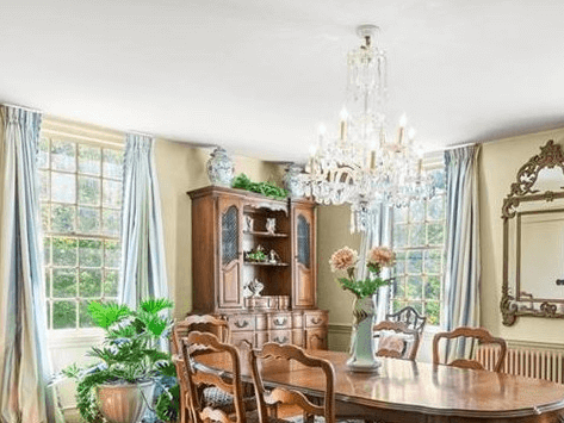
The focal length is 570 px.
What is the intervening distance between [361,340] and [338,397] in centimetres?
70

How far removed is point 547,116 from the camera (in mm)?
4537

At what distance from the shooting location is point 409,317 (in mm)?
5603

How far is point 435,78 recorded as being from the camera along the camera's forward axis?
12.4 feet

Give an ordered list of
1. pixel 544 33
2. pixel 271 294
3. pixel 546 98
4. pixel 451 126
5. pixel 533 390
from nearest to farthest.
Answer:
pixel 533 390
pixel 544 33
pixel 546 98
pixel 451 126
pixel 271 294

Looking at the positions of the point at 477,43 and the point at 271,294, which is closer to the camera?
the point at 477,43

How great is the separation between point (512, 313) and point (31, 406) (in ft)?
13.5

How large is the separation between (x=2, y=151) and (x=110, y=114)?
869 mm

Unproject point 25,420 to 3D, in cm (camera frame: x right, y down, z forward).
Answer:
(-200, 165, 445)

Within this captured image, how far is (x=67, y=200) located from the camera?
5.27 metres

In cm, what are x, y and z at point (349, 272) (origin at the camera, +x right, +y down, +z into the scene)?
(39, 35, 317)

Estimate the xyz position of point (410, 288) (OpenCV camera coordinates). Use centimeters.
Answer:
(138, 84, 594)

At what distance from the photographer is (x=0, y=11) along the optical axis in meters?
3.11

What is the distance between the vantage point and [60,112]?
493 centimetres

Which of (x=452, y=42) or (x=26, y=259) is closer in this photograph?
(x=452, y=42)

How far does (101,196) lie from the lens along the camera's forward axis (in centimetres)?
546

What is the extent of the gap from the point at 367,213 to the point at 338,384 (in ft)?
3.97

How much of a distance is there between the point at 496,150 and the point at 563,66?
71.8 inches

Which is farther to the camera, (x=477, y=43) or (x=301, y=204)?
(x=301, y=204)

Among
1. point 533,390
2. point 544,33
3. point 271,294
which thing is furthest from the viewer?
point 271,294

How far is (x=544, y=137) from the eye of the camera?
196 inches

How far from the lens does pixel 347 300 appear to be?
6.33 m

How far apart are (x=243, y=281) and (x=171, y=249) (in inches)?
30.9
